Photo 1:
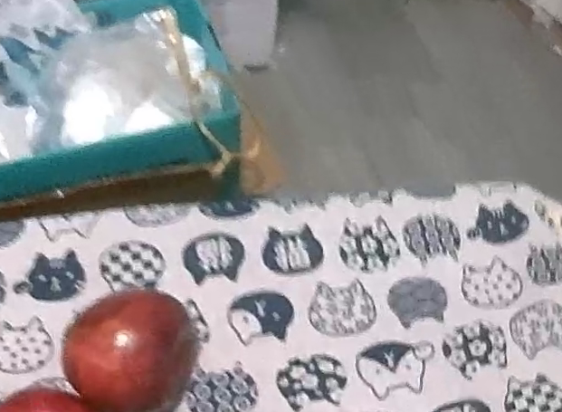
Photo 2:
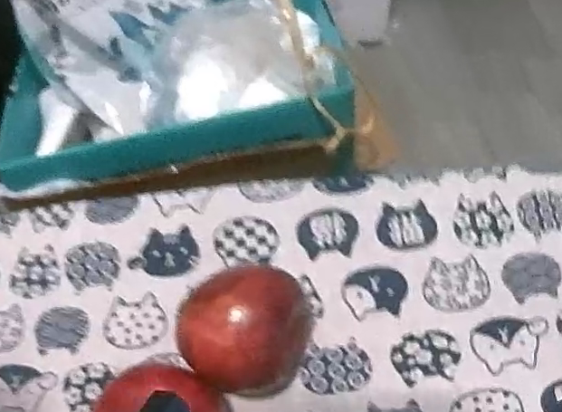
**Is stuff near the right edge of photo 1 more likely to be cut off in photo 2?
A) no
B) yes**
B)

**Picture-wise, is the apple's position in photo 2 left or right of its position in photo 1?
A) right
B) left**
A)

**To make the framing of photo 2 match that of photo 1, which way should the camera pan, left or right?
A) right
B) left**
A)

